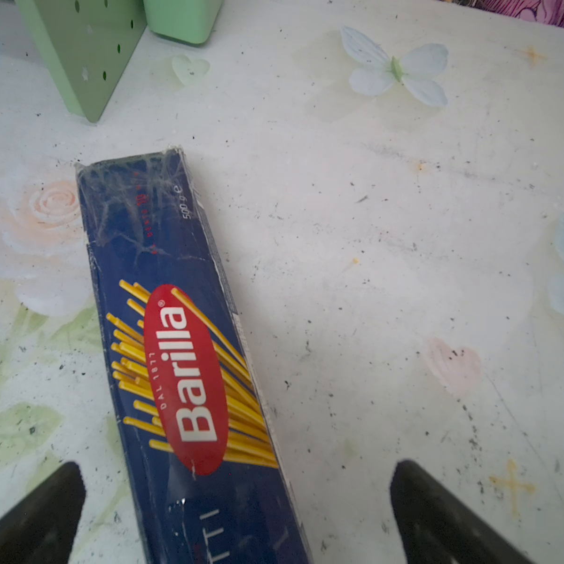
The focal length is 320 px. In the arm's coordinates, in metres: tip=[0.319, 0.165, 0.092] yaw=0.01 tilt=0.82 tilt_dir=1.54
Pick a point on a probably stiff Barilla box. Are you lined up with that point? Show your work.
Probably stiff Barilla box: pixel (214, 506)
Spot straight below the gripper: (230, 461)
Gap right in the image ≈ -0.006 m
Gap up in the image ≈ -0.015 m
Image right, in the arm's axes = (cos(yaw), sin(yaw)) = (cos(0.01), sin(0.01)) = (1.000, 0.010)
Image up, in the arm's axes = (-sin(yaw), cos(yaw)) = (-0.010, 1.000)
Move = gap right * image right + gap up * image up = -0.006 * (1.000, 0.010) + (-0.015) * (-0.010, 1.000) = (-0.006, -0.015) m
Target = tip + move = (0.319, 0.165) + (-0.006, -0.015) = (0.313, 0.150) m
Length of the move = sqrt((-0.006)^2 + (-0.015)^2) = 0.016 m
Lined up (within 0.02 m)? 0.016 < 0.02, so yes
